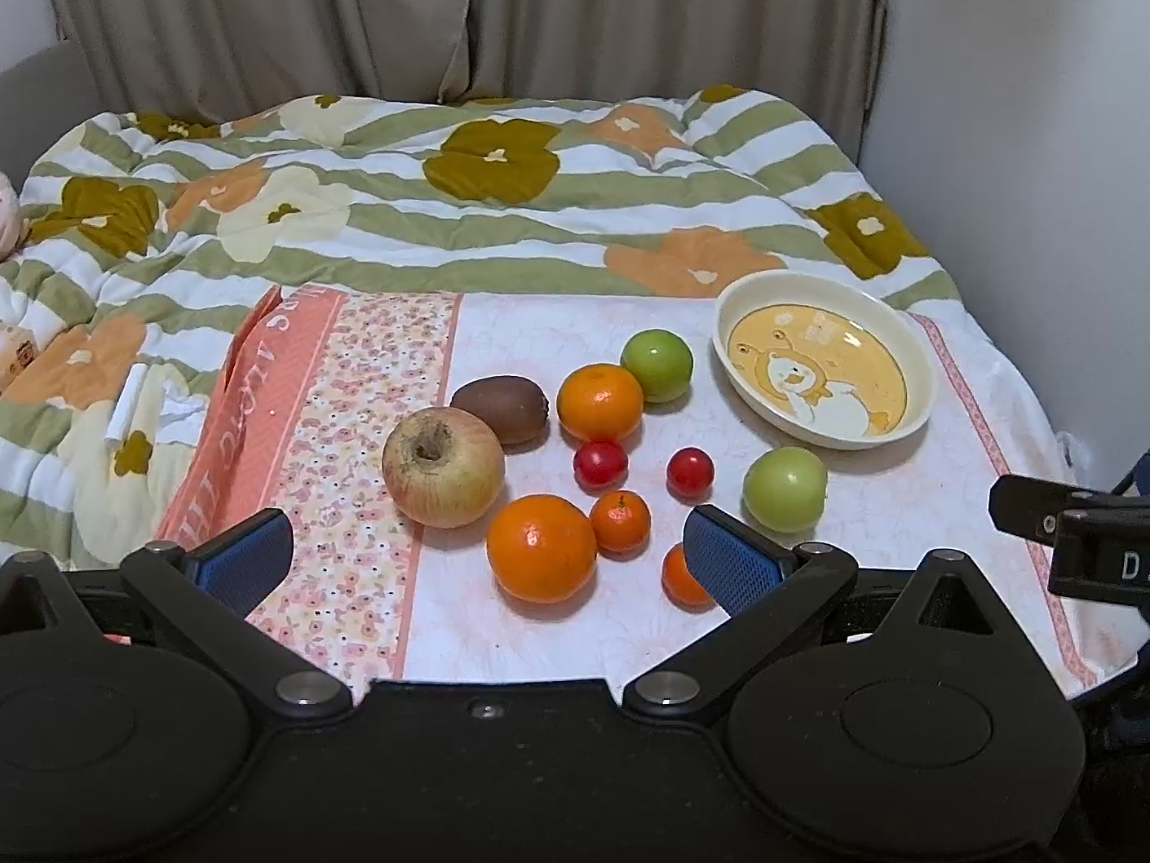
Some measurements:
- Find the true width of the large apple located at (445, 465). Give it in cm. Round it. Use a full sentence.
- In reality, the large apple located at (445, 465) is 7 cm wide.
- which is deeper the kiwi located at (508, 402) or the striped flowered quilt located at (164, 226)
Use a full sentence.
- Of the two, the kiwi located at (508, 402) and the striped flowered quilt located at (164, 226), the farther is the striped flowered quilt.
